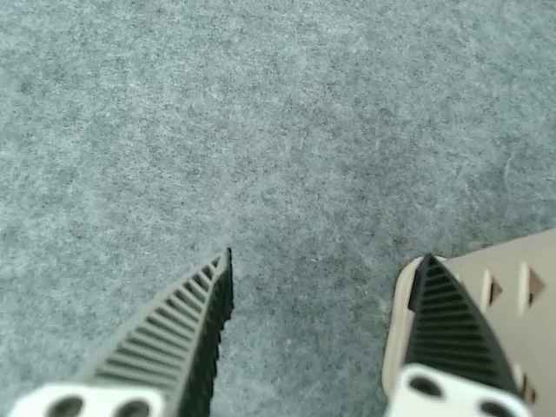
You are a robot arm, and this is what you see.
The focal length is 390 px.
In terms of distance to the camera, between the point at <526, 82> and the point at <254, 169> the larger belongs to the point at <526, 82>.
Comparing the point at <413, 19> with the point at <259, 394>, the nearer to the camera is the point at <259, 394>.
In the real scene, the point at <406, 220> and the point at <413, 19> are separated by 11.7 cm, point to point.
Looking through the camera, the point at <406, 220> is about 20.3 cm away.
